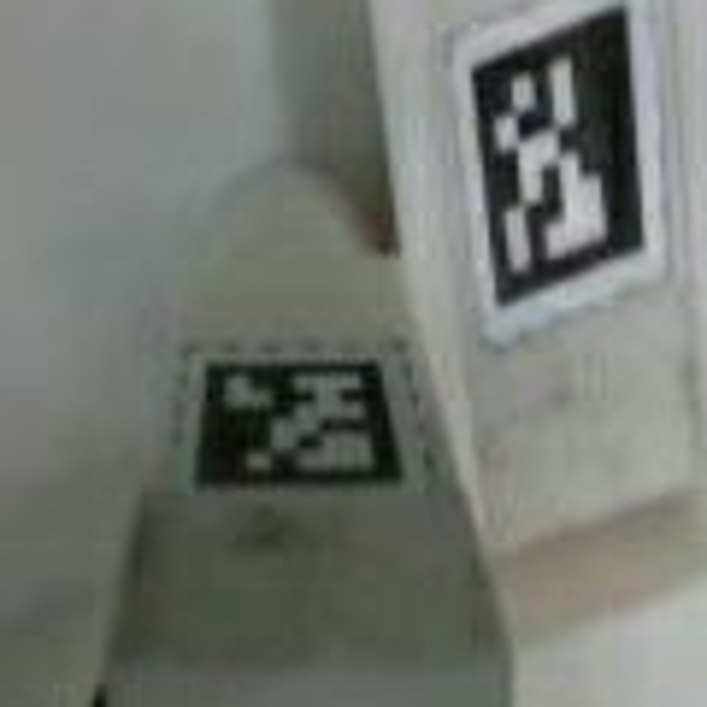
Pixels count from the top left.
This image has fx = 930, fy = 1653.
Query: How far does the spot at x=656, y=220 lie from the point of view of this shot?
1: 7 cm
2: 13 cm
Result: 2
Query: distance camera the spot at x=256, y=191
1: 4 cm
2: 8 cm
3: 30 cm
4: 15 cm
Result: 4
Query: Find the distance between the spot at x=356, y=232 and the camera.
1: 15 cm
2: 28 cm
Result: 1
